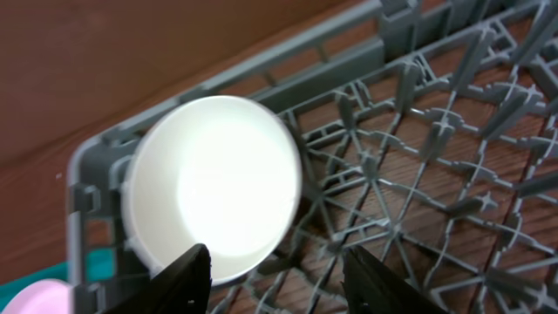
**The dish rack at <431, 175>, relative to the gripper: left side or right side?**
Right, I think.

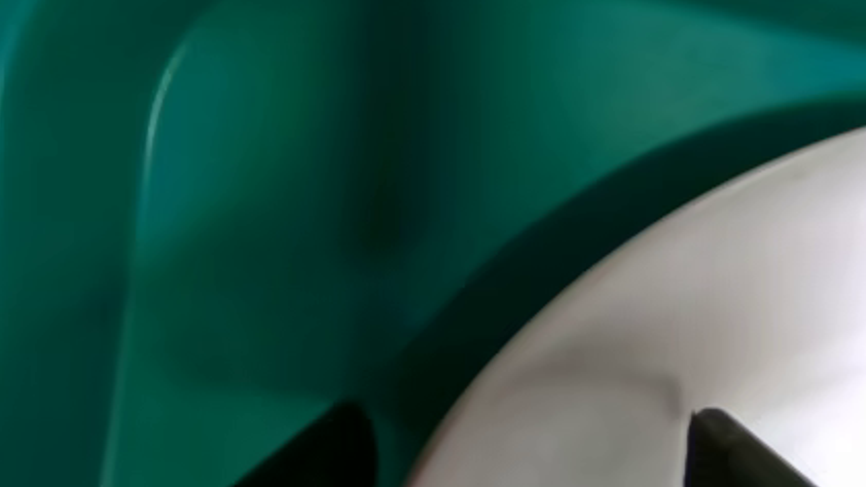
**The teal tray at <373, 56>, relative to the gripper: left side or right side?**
Left, I think.

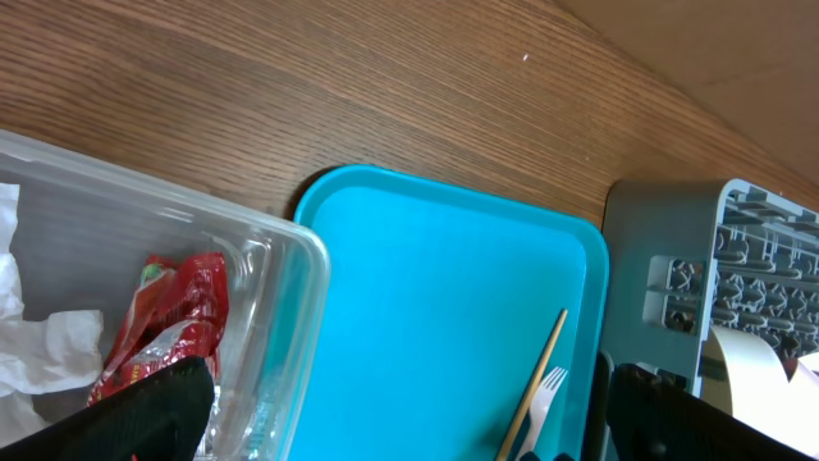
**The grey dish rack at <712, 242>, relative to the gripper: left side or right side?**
Right, I think.

